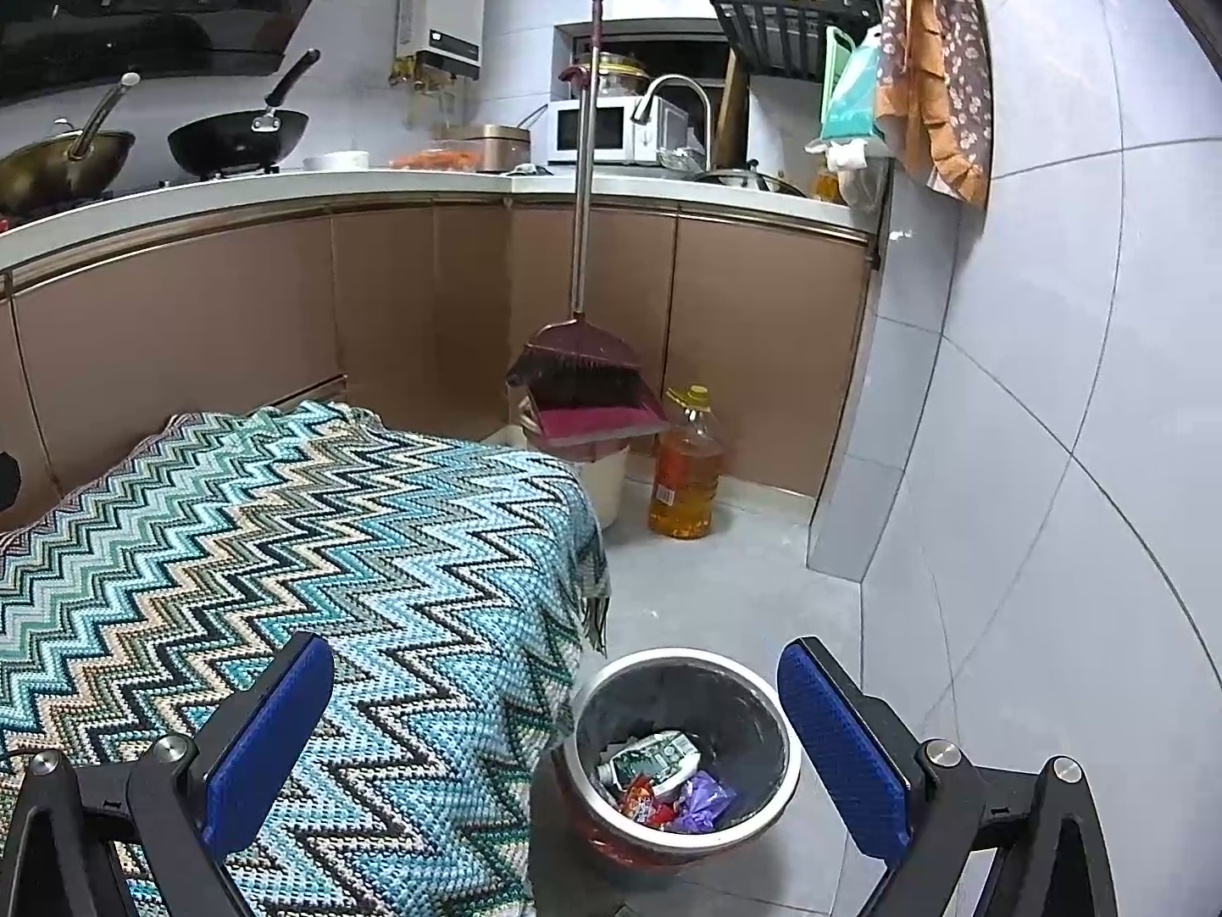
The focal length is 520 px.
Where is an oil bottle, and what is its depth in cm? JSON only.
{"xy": [692, 451], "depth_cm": 112.1}
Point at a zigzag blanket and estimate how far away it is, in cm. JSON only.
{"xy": [447, 569], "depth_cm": 37.2}
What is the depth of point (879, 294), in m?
0.811
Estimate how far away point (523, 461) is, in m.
0.509
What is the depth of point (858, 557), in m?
1.045
